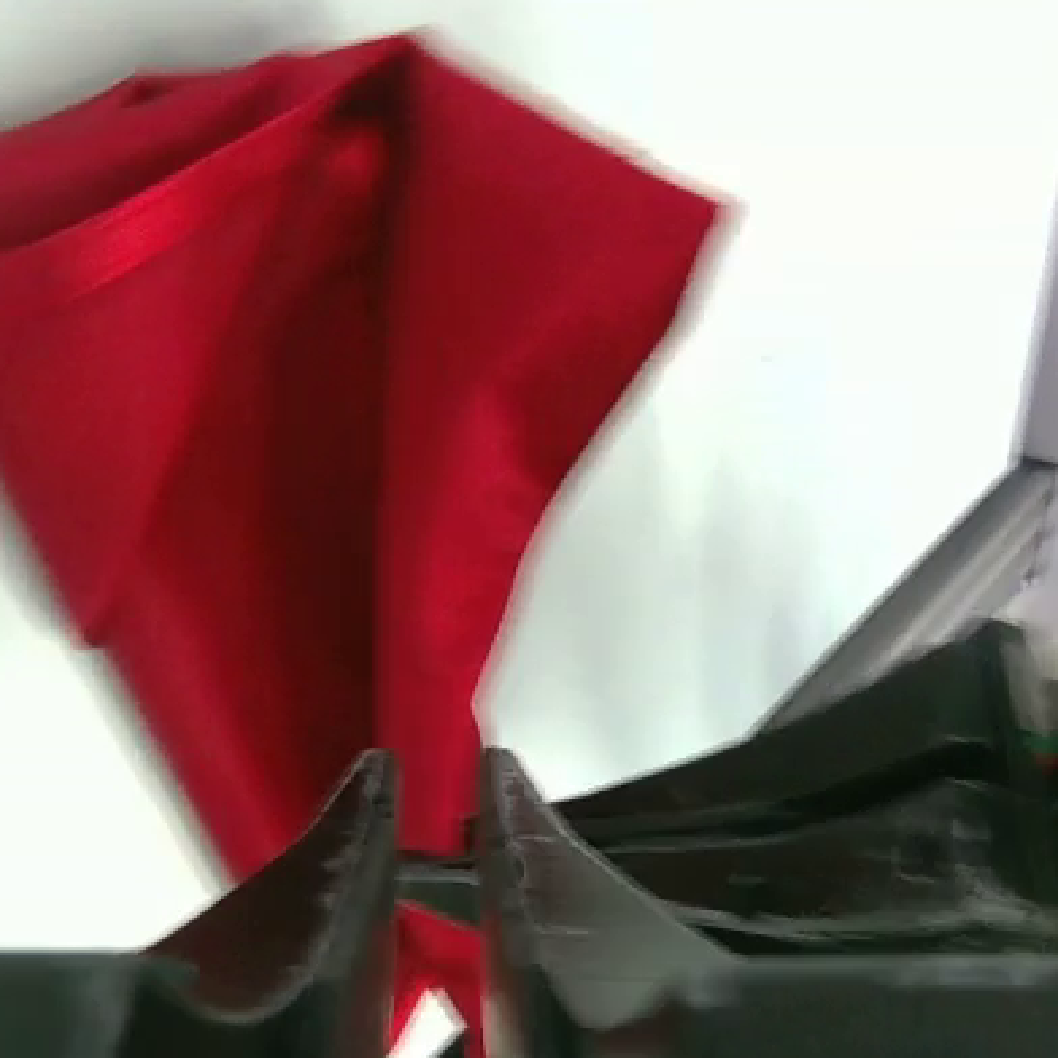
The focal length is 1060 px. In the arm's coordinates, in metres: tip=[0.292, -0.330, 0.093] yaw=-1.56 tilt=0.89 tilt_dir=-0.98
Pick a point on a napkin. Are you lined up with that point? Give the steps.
Napkin: at (303, 398)
Where the gripper would land, going straight down: (165, 616)
Gap right in the picture ≈ 0.031 m
Gap up in the picture ≈ 0.036 m
Picture right, in the arm's axes = (cos(yaw), sin(yaw)) = (cos(-1.56), sin(-1.56)) = (0.011, -1.000)
Picture up, in the arm's axes = (-sin(yaw), cos(yaw)) = (1.000, 0.011)
Move = gap right · picture right + gap up · picture up = 0.031 · (0.011, -1.000) + 0.036 · (1.000, 0.011) = (0.036, -0.031) m
New position = tip + move = (0.292, -0.330) + (0.036, -0.031) = (0.328, -0.361) m
Length of the move = √(0.036² + (-0.031)²) = 0.048 m
Lined up (within 0.02 m)? 0.048 ≥ 0.02, so no
